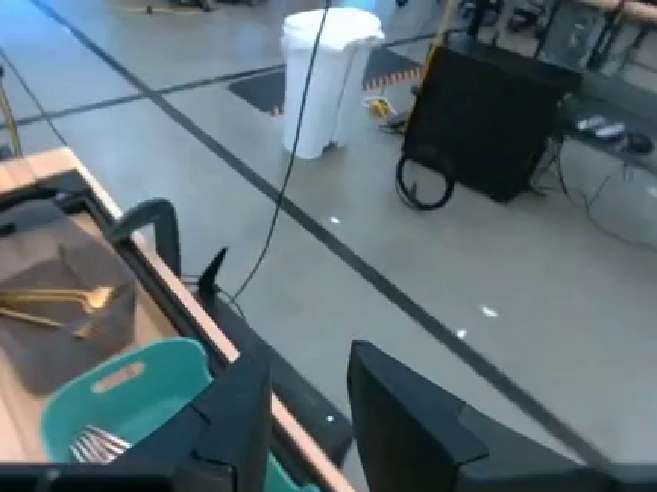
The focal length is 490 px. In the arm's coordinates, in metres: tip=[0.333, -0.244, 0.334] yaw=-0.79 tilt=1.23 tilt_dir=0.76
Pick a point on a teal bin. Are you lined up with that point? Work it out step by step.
Teal bin: pixel (128, 395)
Going straight down, the gripper lands: below the picture
Offset right in the picture ≈ -0.118 m
Offset up in the picture ≈ 0.197 m
Picture right, in the arm's axes = (cos(yaw), sin(yaw)) = (cos(-0.79), sin(-0.79)) = (0.704, -0.710)
Picture up, in the arm's axes = (-sin(yaw), cos(yaw)) = (0.710, 0.704)
Move = offset right · picture right + offset up · picture up = -0.118 · (0.704, -0.710) + 0.197 · (0.710, 0.704) = (0.057, 0.222) m
Goal = tip + move = (0.333, -0.244) + (0.057, 0.222) = (0.390, -0.022) m
Length of the move = √(0.057² + 0.222²) = 0.229 m
Lined up (within 0.02 m)? 0.229 ≥ 0.02, so no
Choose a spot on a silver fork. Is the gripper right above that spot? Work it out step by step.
Silver fork: pixel (97, 447)
Going straight down, the gripper lands: below the picture
Offset right in the picture ≈ -0.137 m
Offset up in the picture ≈ 0.156 m
Picture right, in the arm's axes = (cos(yaw), sin(yaw)) = (cos(-0.79), sin(-0.79)) = (0.704, -0.710)
Picture up, in the arm's axes = (-sin(yaw), cos(yaw)) = (0.710, 0.704)
Move = offset right · picture right + offset up · picture up = -0.137 · (0.704, -0.710) + 0.156 · (0.710, 0.704) = (0.014, 0.207) m
Goal = tip + move = (0.333, -0.244) + (0.014, 0.207) = (0.347, -0.037) m
Length of the move = √(0.014² + 0.207²) = 0.207 m
Lined up (within 0.02 m)? 0.207 ≥ 0.02, so no
